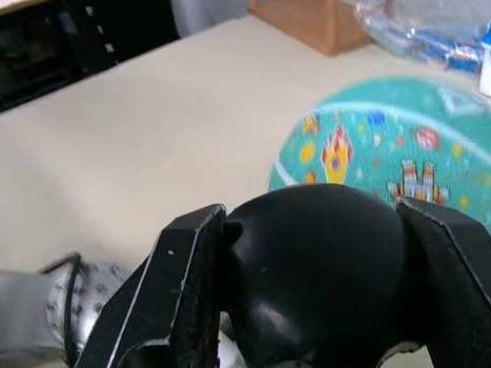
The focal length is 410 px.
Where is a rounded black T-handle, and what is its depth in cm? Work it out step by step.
Location: (325, 264)
Endpoints: (225, 282), (418, 293)
Size in the image = √((418 - 225)² + (293 - 282)²) = 193 px
Physical size ≈ 3.8 cm
Depth = focal length × physical size / size in the image = 410 × 3.8 / 193 = 8.1 cm
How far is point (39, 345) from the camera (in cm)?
23.9
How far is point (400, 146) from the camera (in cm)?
22.7
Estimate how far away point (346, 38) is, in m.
0.679
